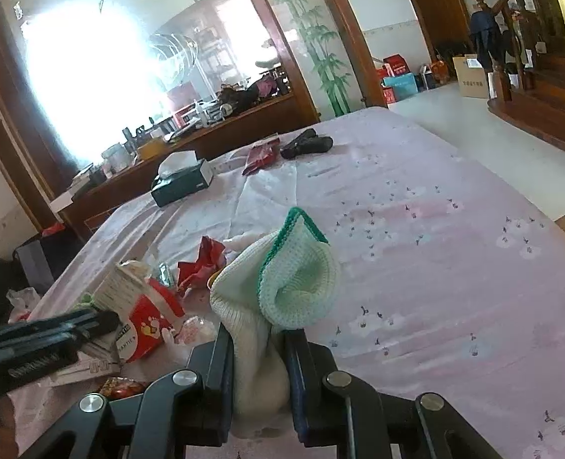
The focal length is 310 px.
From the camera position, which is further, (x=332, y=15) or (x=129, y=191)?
(x=129, y=191)

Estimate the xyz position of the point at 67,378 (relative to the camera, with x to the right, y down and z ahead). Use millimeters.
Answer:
(-240, 169, 254)

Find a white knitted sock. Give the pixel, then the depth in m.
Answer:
(282, 288), 0.096 m

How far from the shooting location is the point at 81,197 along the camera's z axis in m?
1.113

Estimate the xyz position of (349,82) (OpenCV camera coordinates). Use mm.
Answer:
(261, -553, 1048)

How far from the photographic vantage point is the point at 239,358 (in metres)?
0.087

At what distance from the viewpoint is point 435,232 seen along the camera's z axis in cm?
27.8

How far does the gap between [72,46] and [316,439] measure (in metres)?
1.892

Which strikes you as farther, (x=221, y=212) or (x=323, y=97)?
(x=323, y=97)

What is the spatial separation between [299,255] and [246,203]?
0.437m

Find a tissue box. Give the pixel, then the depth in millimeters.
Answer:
(182, 181), 692 millimeters

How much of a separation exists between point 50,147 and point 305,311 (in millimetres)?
1661

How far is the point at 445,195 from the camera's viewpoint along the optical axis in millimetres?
320

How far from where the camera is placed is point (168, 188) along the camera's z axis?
2.291ft

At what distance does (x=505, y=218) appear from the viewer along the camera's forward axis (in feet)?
0.804

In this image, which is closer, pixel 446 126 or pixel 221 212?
pixel 221 212

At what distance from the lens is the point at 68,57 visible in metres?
1.153

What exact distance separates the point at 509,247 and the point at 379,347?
0.148 metres

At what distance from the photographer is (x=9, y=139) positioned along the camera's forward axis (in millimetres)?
1076
